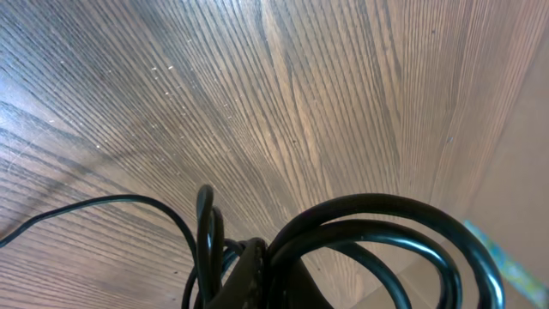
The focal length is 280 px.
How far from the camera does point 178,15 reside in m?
0.177

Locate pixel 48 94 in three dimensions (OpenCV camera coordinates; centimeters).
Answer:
(-14.1, -3.7, 17.2)

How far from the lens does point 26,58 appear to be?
0.157 metres

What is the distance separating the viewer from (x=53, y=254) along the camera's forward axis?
0.802 feet

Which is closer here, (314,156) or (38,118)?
(38,118)

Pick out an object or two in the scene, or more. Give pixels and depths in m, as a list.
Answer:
- desk (300, 103): 0.268 m

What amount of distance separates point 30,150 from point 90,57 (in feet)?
0.257

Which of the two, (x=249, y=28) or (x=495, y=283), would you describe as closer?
(x=495, y=283)

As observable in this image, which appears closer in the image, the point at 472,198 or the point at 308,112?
the point at 308,112

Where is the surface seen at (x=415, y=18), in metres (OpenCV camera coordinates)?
(0.136, -0.132, 0.268)

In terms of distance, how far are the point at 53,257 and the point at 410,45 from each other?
0.397 metres

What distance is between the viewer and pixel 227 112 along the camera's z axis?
23.7 cm

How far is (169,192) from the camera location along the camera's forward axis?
0.262 meters

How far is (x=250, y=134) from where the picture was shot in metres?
0.263

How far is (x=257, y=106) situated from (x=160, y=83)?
8.3 centimetres

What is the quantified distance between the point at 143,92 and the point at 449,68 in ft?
1.128

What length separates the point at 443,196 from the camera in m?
0.609

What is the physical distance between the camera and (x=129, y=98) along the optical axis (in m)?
0.194
